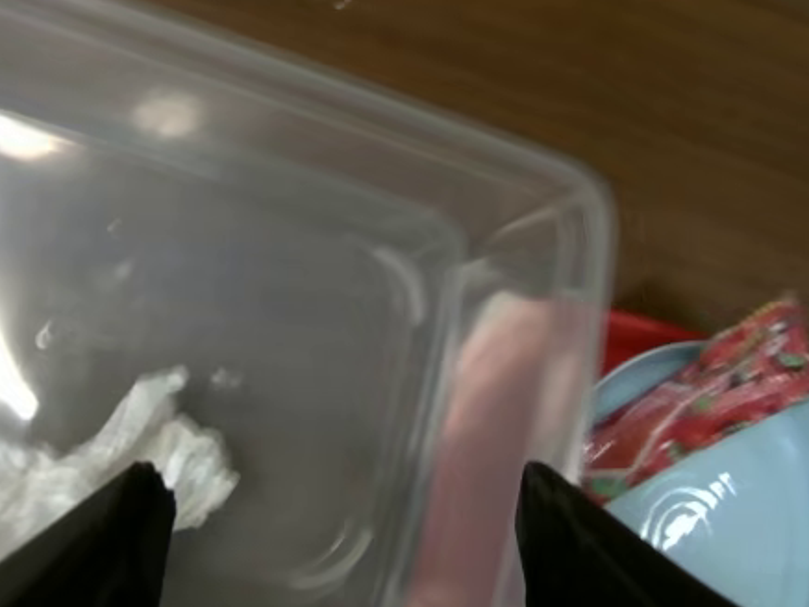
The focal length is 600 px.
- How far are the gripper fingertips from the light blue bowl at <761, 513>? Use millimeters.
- about 293 mm
